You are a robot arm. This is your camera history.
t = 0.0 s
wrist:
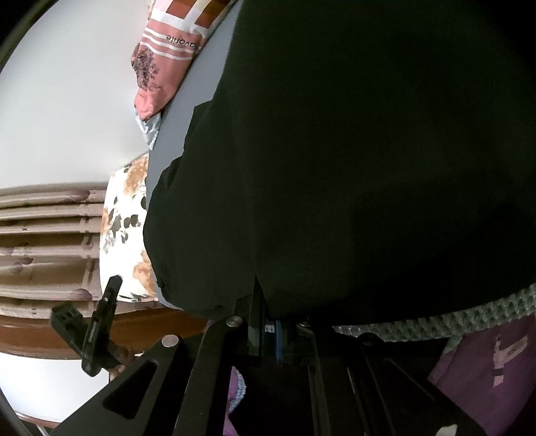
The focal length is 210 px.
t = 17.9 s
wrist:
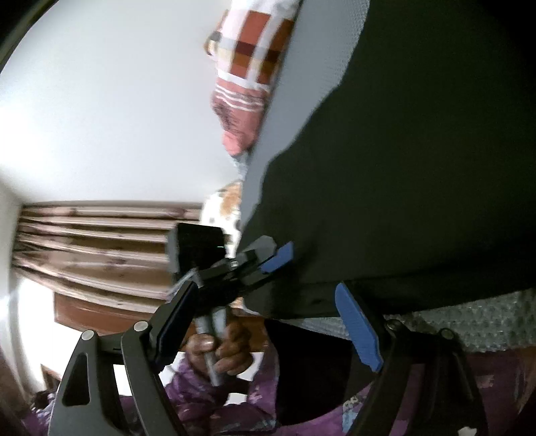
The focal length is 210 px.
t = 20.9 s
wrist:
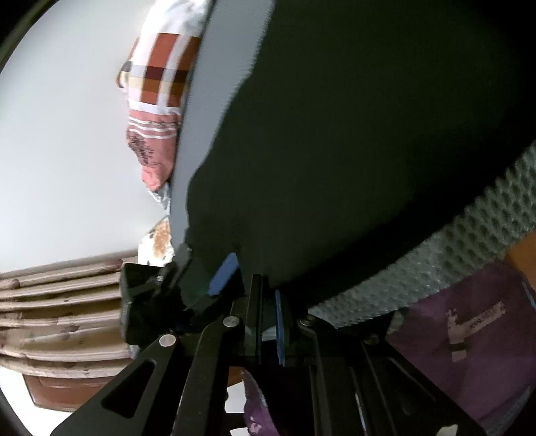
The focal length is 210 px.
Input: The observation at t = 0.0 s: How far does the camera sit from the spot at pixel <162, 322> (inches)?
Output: 41
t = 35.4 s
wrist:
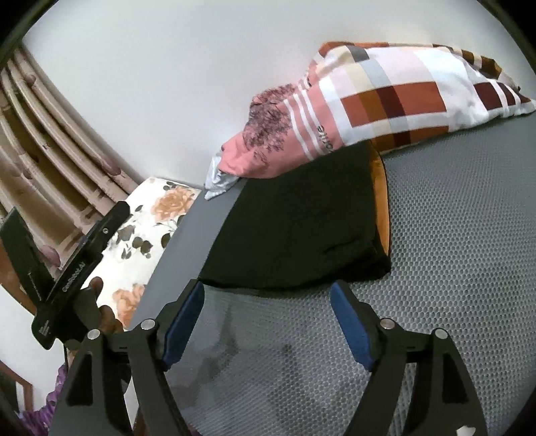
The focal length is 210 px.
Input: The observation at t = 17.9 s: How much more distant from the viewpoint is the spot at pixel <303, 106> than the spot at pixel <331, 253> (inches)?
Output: 3
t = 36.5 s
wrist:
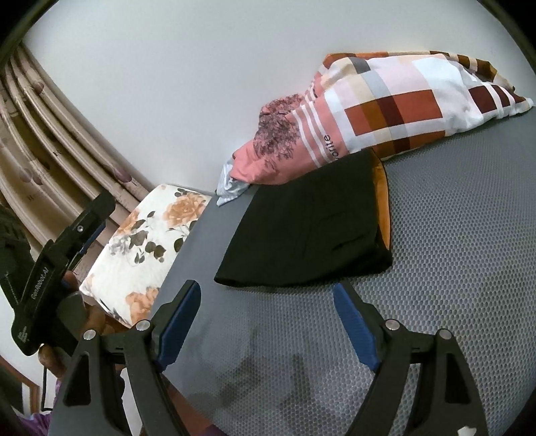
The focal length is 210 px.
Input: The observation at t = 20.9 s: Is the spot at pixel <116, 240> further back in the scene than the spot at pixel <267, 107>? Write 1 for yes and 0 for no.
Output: 1
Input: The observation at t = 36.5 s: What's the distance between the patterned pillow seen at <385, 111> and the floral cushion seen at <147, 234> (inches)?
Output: 32
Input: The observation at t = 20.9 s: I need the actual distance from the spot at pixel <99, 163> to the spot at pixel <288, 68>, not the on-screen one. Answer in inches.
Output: 31
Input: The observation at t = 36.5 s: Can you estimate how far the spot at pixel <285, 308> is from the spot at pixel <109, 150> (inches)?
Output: 45
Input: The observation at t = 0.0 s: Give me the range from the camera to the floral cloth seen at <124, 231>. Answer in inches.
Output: 26
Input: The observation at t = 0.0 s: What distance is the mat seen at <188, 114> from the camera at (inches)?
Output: 12
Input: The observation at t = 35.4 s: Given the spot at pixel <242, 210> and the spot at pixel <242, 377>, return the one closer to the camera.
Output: spot at pixel <242, 377>
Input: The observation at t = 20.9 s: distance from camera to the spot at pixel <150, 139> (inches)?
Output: 16
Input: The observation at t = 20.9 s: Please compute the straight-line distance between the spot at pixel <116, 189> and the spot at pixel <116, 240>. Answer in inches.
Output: 17
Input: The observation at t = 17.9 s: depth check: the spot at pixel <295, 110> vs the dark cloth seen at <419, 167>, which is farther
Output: spot at pixel <295, 110>
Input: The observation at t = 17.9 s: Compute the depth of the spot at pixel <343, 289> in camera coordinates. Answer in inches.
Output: 4
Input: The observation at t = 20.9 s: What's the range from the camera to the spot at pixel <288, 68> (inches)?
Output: 4
